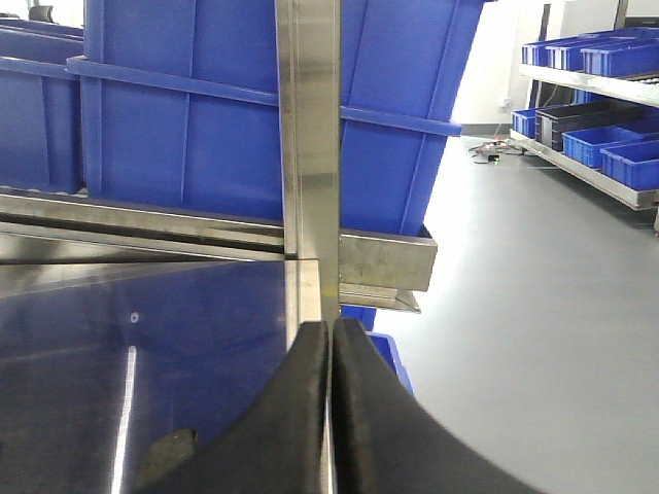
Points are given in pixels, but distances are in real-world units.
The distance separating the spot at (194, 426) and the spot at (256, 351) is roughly 9.1 centimetres.
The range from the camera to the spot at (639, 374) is 181.9 centimetres.
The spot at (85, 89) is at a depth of 60.2 centimetres.
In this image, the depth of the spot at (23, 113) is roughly 65.0 centimetres.
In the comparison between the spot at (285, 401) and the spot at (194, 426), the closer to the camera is the spot at (285, 401).
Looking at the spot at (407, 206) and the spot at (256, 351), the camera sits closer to the spot at (256, 351).
